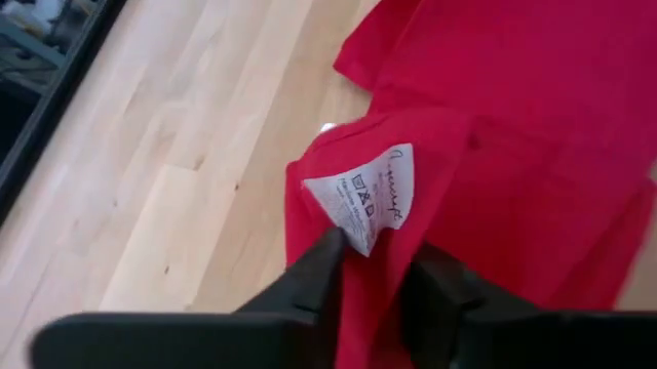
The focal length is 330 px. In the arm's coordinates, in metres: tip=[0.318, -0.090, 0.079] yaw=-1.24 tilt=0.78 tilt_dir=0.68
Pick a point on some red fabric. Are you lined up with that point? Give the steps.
Red fabric: pixel (532, 200)
Going straight down, the gripper lands at: (362, 245)
Error right in the image ~ 0.072 m
Error up in the image ~ 0.035 m
Image right, in the arm's axes = (cos(yaw), sin(yaw)) = (cos(-1.24), sin(-1.24)) = (0.325, -0.946)
Image up, in the arm's axes = (-sin(yaw), cos(yaw)) = (0.946, 0.325)
Move = error right * image right + error up * image up = 0.072 * (0.325, -0.946) + 0.035 * (0.946, 0.325) = (0.057, -0.057) m
New position = tip + move = (0.318, -0.090) + (0.057, -0.057) = (0.375, -0.147) m
Distance to move = sqrt(0.057**2 + (-0.057)**2) = 0.081 m
Lined up (within 0.02 m)? 0.081 >= 0.02, so no
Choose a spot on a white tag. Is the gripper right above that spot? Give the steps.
White tag: pixel (363, 196)
Going straight down, the gripper lands at: (362, 245)
Error right in the image ~ 0.005 m
Error up in the image ~ 0.011 m
Image right, in the arm's axes = (cos(yaw), sin(yaw)) = (cos(-1.24), sin(-1.24)) = (0.325, -0.946)
Image up, in the arm's axes = (-sin(yaw), cos(yaw)) = (0.946, 0.325)
Move = error right * image right + error up * image up = 0.005 * (0.325, -0.946) + 0.011 * (0.946, 0.325) = (0.012, -0.001) m
New position = tip + move = (0.318, -0.090) + (0.012, -0.001) = (0.330, -0.091) m
Distance to move = sqrt(0.012**2 + (-0.001)**2) = 0.012 m
Lined up (within 0.02 m)? 0.012 < 0.02, so yes
